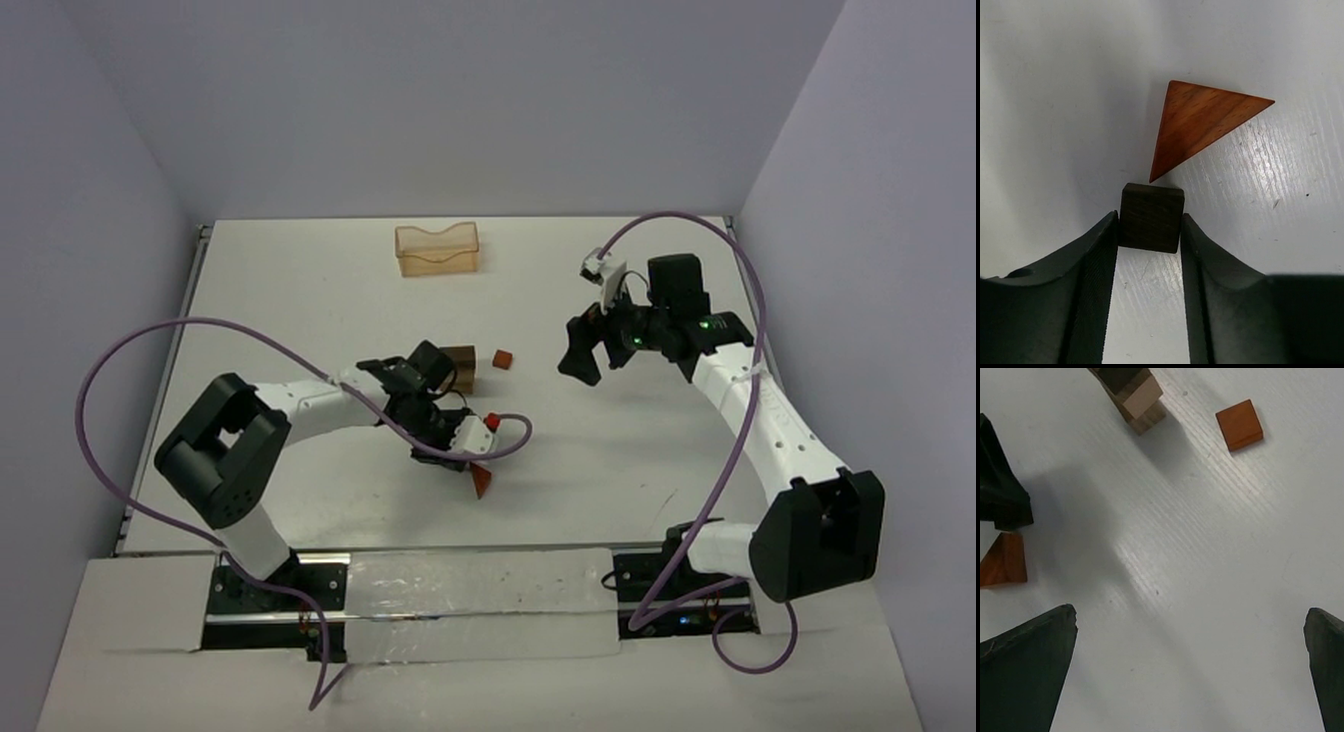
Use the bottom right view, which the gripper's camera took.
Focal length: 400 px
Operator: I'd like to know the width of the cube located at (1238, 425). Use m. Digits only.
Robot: 0.031
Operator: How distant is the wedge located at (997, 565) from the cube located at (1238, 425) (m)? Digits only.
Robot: 0.226
